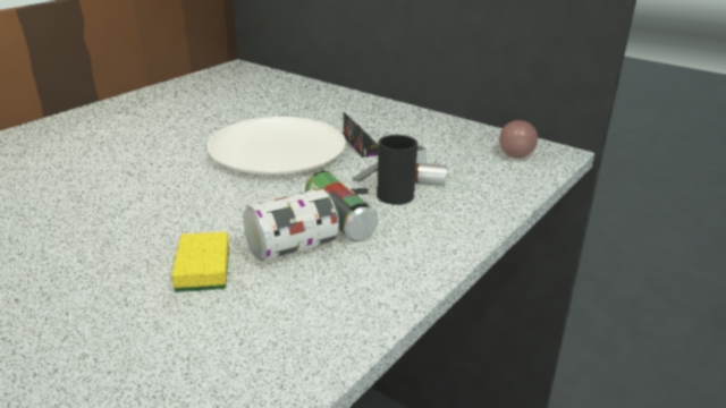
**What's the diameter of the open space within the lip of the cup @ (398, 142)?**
5.2 cm

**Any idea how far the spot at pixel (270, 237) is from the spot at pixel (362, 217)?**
13.3 cm

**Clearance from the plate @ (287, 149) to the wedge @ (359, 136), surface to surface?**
1.3 cm

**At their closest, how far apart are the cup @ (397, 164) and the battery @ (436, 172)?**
1.1 cm

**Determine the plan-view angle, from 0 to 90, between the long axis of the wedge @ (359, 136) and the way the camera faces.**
21 degrees

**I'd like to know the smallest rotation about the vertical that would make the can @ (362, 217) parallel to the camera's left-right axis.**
60 degrees

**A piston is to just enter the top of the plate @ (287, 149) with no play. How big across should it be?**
23.6 cm

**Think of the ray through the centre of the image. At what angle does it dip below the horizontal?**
29 degrees

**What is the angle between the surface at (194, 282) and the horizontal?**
89 degrees

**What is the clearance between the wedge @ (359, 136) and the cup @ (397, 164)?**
11.8 cm

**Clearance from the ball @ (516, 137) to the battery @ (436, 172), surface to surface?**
13.4 cm

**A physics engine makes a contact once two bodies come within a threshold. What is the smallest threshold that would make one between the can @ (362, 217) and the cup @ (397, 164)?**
5.6 cm

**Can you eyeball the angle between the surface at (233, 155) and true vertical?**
88 degrees

